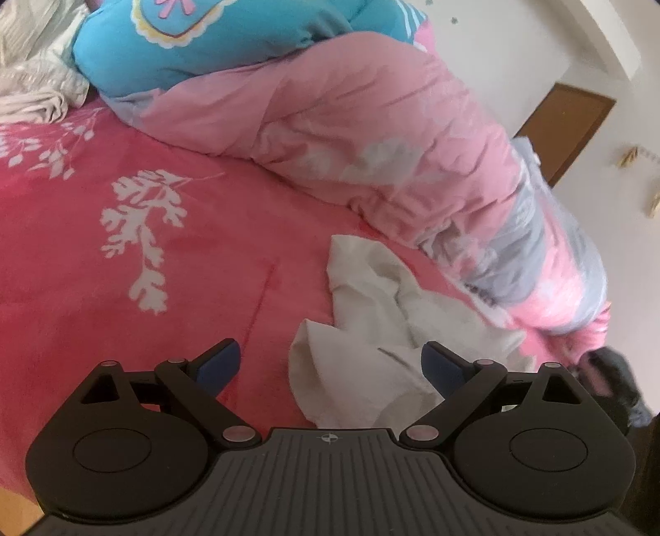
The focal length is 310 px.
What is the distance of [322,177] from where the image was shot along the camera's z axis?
386 millimetres

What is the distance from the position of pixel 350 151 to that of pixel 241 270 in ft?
0.706

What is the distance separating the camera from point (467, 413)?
68 millimetres

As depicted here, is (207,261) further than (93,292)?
Yes

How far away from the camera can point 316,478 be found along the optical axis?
4.8 cm

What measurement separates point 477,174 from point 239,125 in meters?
0.324

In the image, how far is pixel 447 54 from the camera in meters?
1.987

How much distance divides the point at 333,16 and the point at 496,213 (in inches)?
14.41

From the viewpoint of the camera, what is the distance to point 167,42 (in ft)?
0.684

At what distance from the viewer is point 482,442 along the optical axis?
54mm

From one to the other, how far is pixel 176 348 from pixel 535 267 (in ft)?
1.835

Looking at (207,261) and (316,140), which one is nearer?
(207,261)

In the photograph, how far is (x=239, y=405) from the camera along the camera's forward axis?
0.153 meters

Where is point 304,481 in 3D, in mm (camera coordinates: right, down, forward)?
(-5, 39, 47)

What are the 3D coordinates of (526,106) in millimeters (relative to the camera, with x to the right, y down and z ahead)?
(1811, -1507, 2173)

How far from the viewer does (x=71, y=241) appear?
0.148 meters

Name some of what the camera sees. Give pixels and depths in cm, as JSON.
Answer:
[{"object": "crumpled white shirt", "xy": [371, 325], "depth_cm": 25.0}, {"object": "red bed sheet", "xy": [122, 288], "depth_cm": 15.5}, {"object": "bulky pink duvet", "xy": [371, 143], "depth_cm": 35.4}]

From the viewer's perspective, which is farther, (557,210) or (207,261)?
(557,210)
